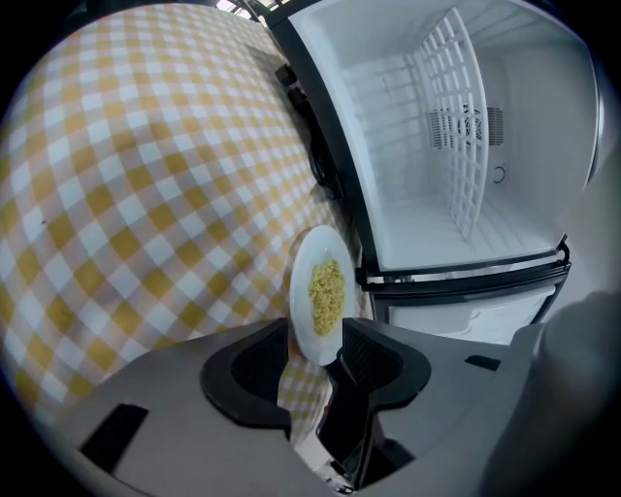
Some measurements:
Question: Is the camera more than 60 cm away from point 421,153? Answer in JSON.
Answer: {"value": false}

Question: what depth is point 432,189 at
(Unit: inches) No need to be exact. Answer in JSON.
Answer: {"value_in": 12}

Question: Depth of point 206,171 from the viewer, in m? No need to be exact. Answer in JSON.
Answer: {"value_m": 0.07}

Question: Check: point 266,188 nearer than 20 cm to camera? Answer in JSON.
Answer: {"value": true}

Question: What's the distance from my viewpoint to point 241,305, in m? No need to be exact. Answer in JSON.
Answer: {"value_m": 0.08}

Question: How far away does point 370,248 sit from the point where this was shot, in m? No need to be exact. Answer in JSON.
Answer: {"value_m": 0.23}

